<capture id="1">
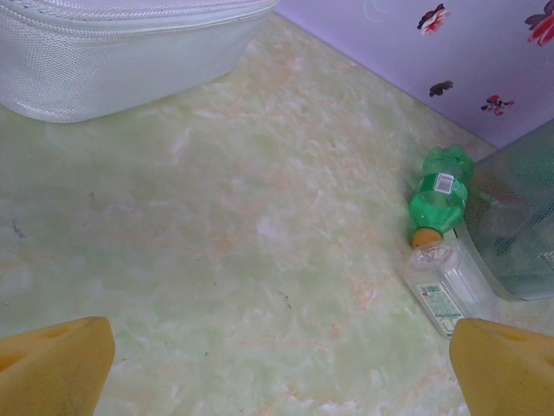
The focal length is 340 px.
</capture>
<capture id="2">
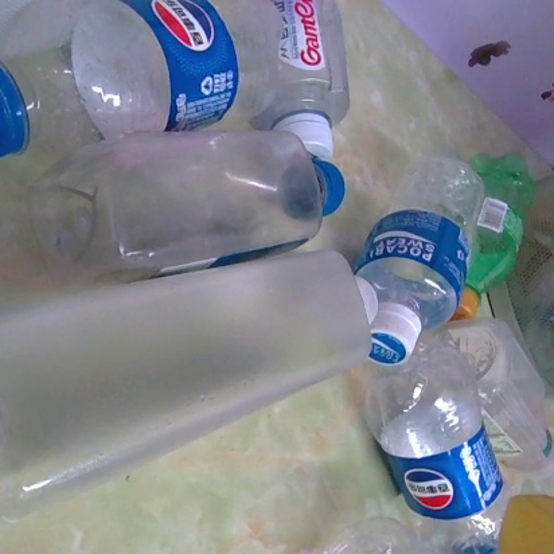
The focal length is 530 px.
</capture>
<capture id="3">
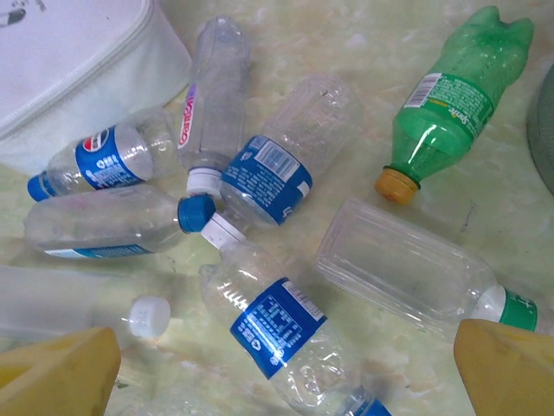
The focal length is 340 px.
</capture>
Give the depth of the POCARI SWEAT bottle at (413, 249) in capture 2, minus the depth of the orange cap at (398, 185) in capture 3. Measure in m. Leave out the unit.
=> 0.044
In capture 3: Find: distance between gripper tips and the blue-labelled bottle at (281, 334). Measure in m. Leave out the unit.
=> 0.124
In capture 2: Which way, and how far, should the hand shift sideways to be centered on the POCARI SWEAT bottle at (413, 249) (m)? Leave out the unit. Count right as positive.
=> 0.096
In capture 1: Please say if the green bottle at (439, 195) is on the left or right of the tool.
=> right
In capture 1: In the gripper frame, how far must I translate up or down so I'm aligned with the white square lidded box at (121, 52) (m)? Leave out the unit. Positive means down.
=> -0.055
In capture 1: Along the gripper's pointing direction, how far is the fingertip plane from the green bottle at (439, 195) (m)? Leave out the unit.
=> 0.287
